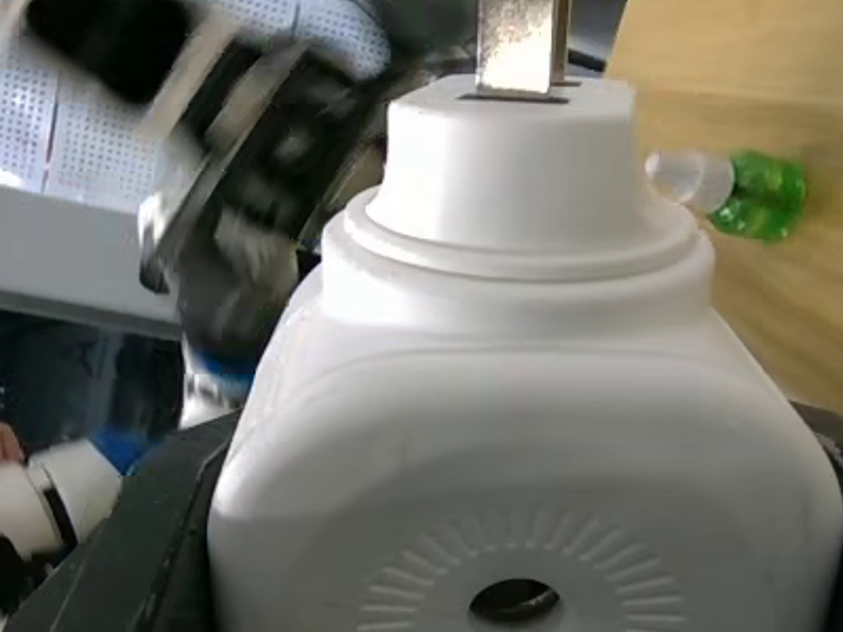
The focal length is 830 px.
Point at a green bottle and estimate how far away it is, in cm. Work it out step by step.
Position in the image: (751, 193)
Endpoints: (717, 227), (731, 155)
Apparent span = √((731 − 717)² + (227 − 155)²) = 73 px
True span ≈ 3.8 cm
Distance from the camera = focal length × true span ÷ apparent span = 830 × 3.8 ÷ 73 = 43.2 cm
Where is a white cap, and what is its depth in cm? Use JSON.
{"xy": [694, 180], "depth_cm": 41.8}
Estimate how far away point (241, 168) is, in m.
0.222
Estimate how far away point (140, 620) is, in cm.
6.0
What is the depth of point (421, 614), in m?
0.073
